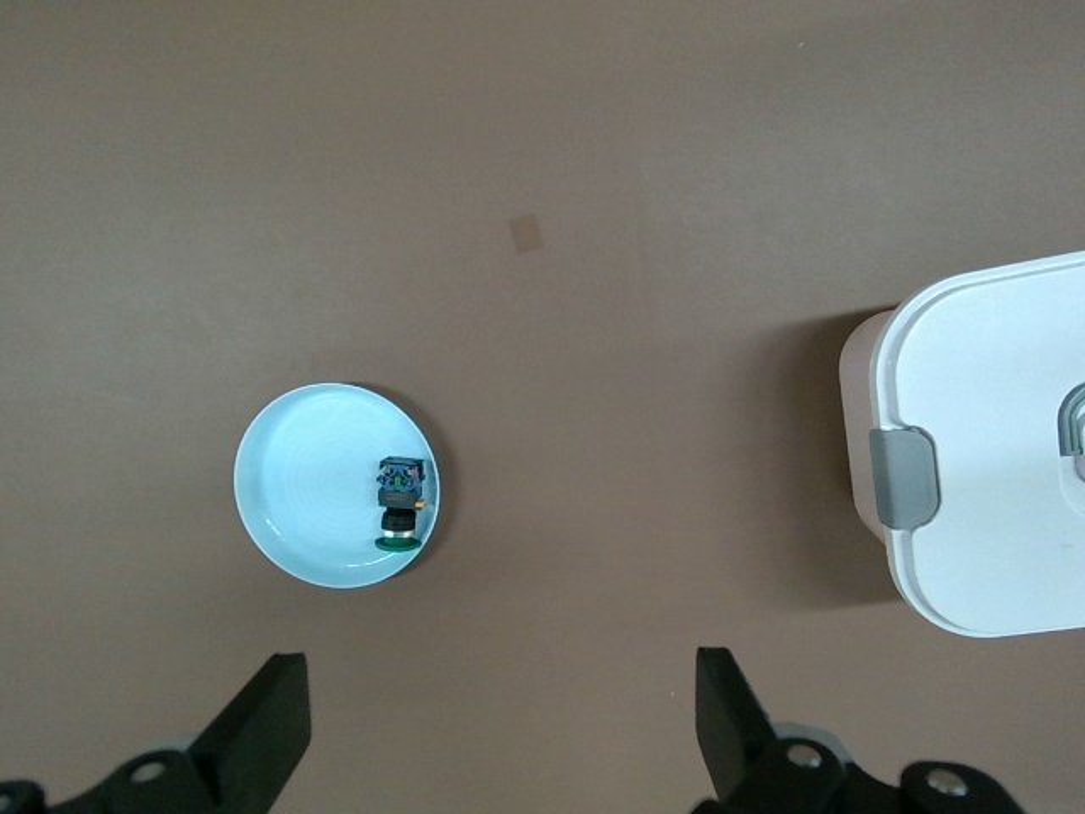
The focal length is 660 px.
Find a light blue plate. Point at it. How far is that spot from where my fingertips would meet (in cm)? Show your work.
Where the fingertips would meet: at (506, 662), depth ≈ 16.4 cm
Light blue plate: at (311, 453), depth ≈ 59.0 cm
Forward = object depth - fingertip depth = 59.0 - 16.4 = 42.6 cm
Right of the fingertips ≈ -20.2 cm
Down from the fingertips ≈ -2.7 cm
Straight-line distance = sqrt(forward^2 + right^2 + down^2) = sqrt(42.6^2 + (-20.2)^2 + (-2.7)^2) = 47.2 cm
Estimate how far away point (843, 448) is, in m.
0.56
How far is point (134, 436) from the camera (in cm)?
60.1
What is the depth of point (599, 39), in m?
0.53
